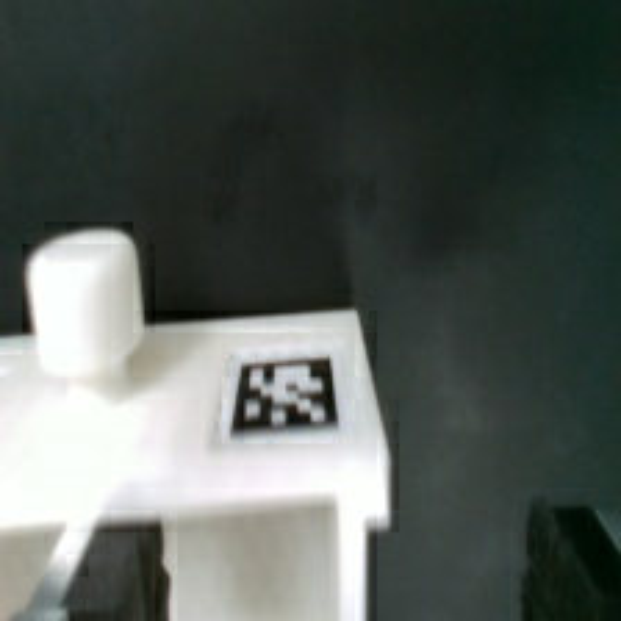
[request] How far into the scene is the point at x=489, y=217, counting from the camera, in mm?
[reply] 112
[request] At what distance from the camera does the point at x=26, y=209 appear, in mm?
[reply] 106
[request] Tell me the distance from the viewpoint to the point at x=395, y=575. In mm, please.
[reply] 133
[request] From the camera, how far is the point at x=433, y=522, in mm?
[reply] 130
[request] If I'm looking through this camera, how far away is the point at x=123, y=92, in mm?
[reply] 102
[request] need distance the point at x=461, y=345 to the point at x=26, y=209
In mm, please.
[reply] 112
